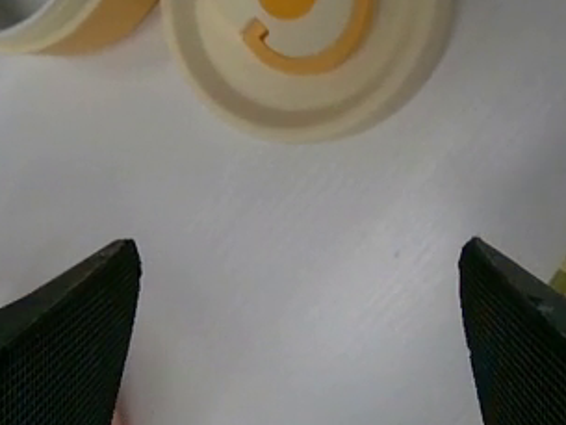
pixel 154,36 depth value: 31.7 cm
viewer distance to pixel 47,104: 34.8 cm
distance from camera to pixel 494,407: 12.1 cm
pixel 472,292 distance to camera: 13.5 cm
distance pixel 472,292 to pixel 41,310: 7.5 cm
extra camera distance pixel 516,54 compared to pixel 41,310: 14.8 cm
